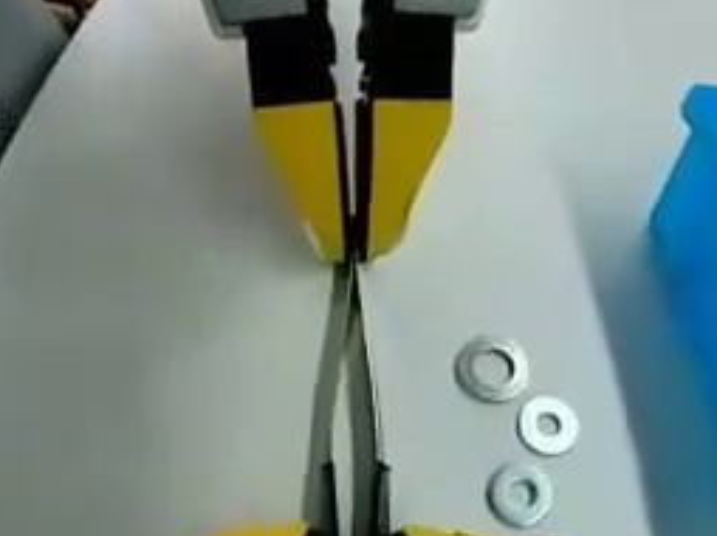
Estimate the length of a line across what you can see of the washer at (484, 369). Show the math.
Actual size ≈ 1.9 cm
Edges: (455, 369), (526, 369)
Size in the image = 526 − 455 = 71 px
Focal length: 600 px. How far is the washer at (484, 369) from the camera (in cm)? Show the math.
Distance from the camera = focal length × actual size ÷ size in the image = 600 × 1.9 ÷ 71 = 16.1 cm
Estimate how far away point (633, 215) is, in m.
0.190
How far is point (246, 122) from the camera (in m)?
0.210
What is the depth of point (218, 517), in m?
0.123
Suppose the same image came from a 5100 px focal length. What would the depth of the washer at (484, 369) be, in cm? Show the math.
Distance from the camera = focal length × actual size ÷ size in the image = 5100 × 1.9 ÷ 71 = 136.5 cm
